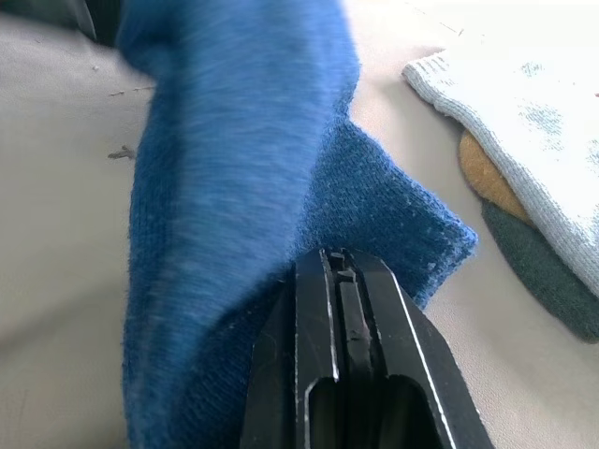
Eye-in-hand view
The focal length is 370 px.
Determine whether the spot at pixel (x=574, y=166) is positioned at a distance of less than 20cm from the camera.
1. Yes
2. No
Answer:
1
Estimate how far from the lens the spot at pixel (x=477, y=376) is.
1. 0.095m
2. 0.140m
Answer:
1
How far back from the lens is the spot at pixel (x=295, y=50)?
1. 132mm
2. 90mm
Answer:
2
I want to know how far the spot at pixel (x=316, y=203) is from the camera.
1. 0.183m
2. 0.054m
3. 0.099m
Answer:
3
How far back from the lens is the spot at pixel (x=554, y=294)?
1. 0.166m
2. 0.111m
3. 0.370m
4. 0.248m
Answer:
2
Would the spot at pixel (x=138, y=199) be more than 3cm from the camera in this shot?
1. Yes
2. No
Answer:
1
